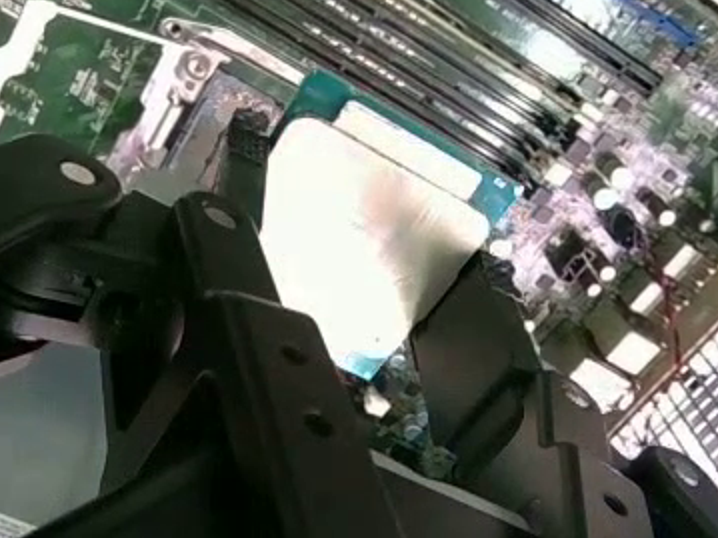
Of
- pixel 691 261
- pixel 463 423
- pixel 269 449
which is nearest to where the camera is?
pixel 269 449

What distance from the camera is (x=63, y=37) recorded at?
10.08 inches

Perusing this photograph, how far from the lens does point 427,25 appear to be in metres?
0.262

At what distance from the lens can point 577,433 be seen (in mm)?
112

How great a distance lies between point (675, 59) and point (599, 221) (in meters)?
0.062

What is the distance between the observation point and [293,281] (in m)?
0.152

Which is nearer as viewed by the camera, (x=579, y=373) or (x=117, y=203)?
(x=117, y=203)

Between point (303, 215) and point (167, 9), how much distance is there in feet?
0.468

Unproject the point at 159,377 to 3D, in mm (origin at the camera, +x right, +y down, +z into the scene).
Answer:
(-26, 14, 102)

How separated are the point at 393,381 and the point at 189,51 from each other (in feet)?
0.479

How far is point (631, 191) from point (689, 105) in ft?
0.115

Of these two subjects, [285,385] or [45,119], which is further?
[45,119]

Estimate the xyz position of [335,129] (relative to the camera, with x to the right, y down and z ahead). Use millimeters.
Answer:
(-4, -24, 137)

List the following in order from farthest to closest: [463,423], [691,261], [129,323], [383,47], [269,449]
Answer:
[691,261] → [383,47] → [463,423] → [129,323] → [269,449]

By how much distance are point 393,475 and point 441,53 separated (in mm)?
204

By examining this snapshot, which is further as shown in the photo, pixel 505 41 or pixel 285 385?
pixel 505 41

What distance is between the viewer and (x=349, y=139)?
0.453 feet

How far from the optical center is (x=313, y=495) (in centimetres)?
6.8

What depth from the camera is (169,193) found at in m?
0.279

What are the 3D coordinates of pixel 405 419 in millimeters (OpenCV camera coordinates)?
(19, 64, 340)

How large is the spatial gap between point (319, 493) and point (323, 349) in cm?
2.3

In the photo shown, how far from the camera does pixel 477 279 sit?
0.491 ft

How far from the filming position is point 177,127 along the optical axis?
0.879ft
